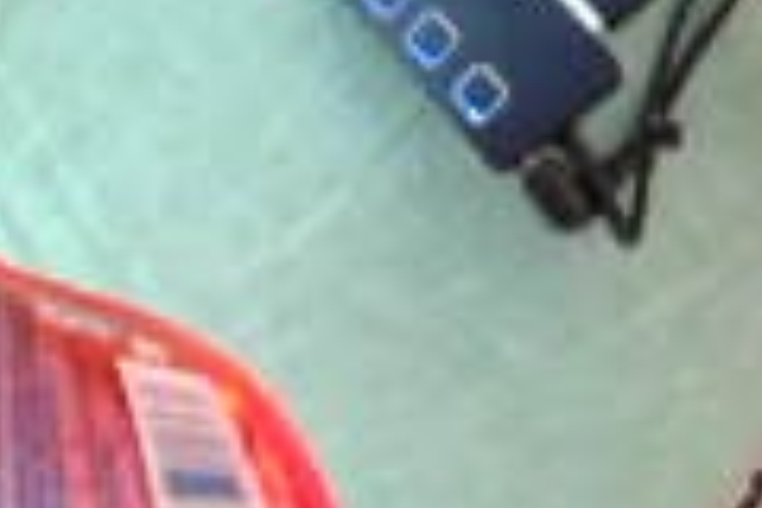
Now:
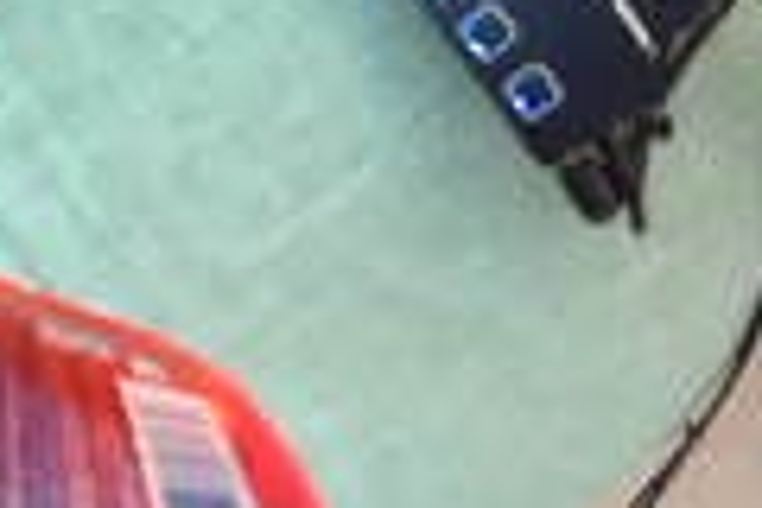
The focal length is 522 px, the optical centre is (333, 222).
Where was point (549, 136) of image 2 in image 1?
[503, 138]
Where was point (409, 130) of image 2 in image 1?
[382, 154]
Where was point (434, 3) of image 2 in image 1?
[381, 21]
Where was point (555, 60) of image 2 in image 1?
[499, 58]
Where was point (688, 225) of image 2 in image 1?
[719, 248]
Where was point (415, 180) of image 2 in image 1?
[396, 204]
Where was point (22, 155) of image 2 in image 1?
[41, 184]
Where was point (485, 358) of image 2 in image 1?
[486, 393]
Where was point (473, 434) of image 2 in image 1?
[478, 477]
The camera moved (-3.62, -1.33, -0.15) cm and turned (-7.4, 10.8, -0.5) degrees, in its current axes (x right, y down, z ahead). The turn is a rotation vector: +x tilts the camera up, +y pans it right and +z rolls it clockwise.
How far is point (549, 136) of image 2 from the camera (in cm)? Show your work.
In image 1: (503, 138)
Lens distortion: too large to triangulate
Depth by eye ≈ 12.1 cm
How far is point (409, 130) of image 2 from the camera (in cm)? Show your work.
In image 1: (382, 154)
Lens distortion: small
Corrected for the turn = (382, 154) rotated by (7.4, -10.8, 0.5) degrees = (284, 84)
Shift in x = 284 - 409 = -125 px
Pixels from centre = 284 - 333 = -49 px
Depth = (focal length * move right - pixels from centre * move ahead) / shift = (522 * (-3.62) - (-49) * (-0.15)) / (-125) = (-1889.64 - 7.35) / (-125) = -1896.99 / (-125) = 15.2 cm
